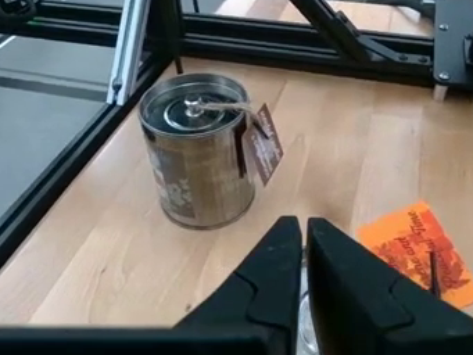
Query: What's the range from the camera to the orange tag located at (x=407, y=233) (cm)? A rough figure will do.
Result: 20 cm
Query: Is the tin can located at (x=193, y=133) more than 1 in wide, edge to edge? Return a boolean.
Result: True
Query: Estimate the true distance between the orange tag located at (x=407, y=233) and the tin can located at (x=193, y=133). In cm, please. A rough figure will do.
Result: 15 cm
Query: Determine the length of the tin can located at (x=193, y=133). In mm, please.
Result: 113 mm
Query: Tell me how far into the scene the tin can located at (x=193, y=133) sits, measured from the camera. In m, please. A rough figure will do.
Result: 0.28 m
